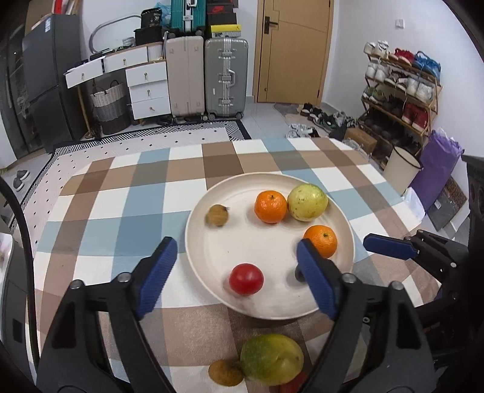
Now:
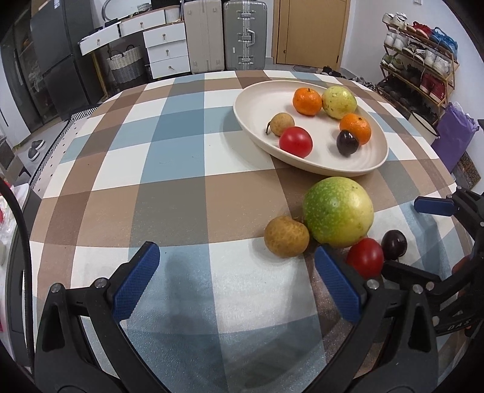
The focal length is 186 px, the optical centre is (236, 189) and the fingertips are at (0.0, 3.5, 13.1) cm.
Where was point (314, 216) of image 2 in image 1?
[248, 368]
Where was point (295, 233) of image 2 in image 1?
[228, 379]
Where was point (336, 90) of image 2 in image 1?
[303, 194]
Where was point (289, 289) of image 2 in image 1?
out of view
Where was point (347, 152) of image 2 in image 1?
[304, 280]
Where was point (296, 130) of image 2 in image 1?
[247, 268]
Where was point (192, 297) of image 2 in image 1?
out of view
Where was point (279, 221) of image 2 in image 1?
[217, 369]
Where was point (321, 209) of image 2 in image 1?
[254, 366]
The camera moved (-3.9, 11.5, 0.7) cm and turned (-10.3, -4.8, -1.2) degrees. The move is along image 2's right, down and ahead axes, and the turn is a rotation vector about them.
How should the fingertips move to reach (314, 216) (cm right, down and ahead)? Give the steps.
Match in image 1: (248, 368)
Lens distortion: too large to triangulate
Depth by eye ~ 12.1 cm
Right of the camera ~ 5.4 cm
Down from the camera ~ 1.9 cm
Offset = (right, down, depth) - fingertips = (5.4, 1.9, 12.1) - (0.0, 3.5, 13.1) = (5.4, -1.6, -1.0) cm
If I closed now, would that point be between the fingertips? no
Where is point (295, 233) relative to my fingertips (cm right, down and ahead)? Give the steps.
Match in image 1: (228, 379)
Lens distortion: too large to triangulate
Depth by eye ~ 12.1 cm
Right of the camera ~ 4.0 cm
Down from the camera ~ 3.0 cm
Offset = (right, down, depth) - fingertips = (4.0, 3.0, 12.1) - (0.0, 3.5, 13.1) = (4.0, -0.5, -1.0) cm
If I closed now, would that point be between the fingertips? maybe
